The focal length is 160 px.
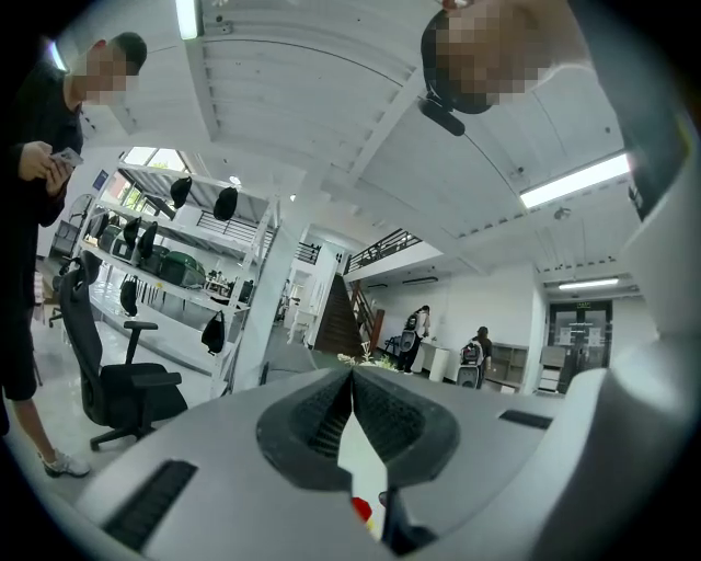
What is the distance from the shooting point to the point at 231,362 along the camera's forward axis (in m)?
1.310

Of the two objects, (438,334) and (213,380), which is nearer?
(213,380)

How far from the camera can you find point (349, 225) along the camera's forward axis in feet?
18.684

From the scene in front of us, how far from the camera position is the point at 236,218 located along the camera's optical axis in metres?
1.489

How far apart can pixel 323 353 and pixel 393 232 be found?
12.306 ft

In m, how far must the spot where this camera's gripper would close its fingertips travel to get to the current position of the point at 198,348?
1.476

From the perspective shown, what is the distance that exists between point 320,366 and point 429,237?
268.3 cm

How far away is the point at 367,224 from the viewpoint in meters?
5.473

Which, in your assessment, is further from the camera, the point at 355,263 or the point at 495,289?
the point at 355,263

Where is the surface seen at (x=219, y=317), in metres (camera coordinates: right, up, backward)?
(-0.805, -0.213, -0.878)

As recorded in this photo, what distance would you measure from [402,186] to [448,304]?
276.5 cm

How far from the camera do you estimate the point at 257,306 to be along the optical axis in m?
1.390

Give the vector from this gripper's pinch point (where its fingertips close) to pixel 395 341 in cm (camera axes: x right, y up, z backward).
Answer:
(130.8, -152.5, -414.7)

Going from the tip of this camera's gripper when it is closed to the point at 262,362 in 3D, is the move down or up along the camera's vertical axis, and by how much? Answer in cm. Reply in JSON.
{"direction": "down", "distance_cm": 67.6}

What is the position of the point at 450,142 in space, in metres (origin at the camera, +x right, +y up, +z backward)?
(0.945, 1.289, -1.090)

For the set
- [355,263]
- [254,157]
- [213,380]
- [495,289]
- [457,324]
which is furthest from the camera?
[355,263]

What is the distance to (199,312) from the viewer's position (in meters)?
2.983

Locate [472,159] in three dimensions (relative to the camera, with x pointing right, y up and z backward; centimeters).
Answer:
(121.2, 120.5, -114.4)

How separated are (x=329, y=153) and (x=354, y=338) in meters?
3.842

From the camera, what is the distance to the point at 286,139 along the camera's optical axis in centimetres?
148.7

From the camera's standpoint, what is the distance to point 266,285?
1.436m

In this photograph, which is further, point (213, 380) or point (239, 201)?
point (239, 201)

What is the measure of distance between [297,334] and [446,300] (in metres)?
3.538

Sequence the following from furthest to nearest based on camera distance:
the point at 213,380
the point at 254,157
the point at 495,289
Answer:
the point at 495,289
the point at 254,157
the point at 213,380

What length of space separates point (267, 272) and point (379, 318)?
3.054 meters

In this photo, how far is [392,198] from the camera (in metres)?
2.037

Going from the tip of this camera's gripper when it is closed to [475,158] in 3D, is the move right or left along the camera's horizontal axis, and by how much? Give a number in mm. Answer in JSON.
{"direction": "right", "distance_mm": 1227}
